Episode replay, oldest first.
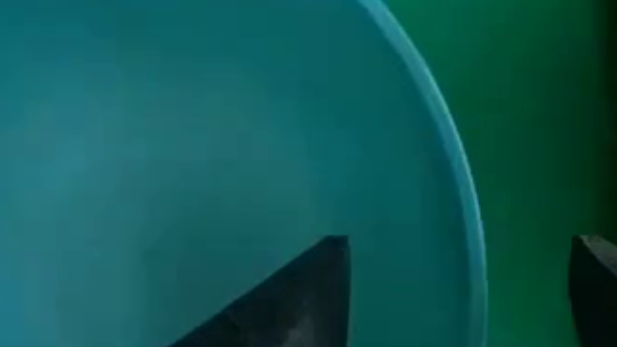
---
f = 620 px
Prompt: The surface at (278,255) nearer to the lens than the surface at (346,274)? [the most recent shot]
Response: no

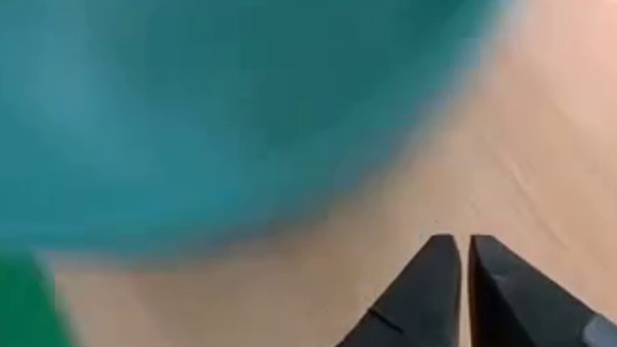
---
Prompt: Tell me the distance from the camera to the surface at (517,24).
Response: The range from the camera to the surface at (517,24) is 0.166m.

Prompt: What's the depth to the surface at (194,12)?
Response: The surface at (194,12) lies at roughly 0.181m from the camera.

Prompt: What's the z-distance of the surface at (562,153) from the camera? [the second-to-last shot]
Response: Relative to the camera, the surface at (562,153) sits at a depth of 0.154m.

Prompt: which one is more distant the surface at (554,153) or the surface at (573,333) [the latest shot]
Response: Between the surface at (554,153) and the surface at (573,333), the one lying at greater depth is the surface at (554,153).

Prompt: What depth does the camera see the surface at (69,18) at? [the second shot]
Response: The distance from the camera to the surface at (69,18) is 0.179m.

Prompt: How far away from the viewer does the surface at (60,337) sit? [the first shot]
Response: Looking through the camera, the surface at (60,337) is about 0.157m away.

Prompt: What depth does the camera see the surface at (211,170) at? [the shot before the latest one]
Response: The surface at (211,170) appears at a camera distance of 0.153m.

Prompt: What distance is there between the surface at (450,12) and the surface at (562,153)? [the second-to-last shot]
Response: The real-world distance between the surface at (450,12) and the surface at (562,153) is approximately 0.047m.

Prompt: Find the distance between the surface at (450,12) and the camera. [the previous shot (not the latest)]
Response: The z-distance from the camera to the surface at (450,12) is 0.158m.

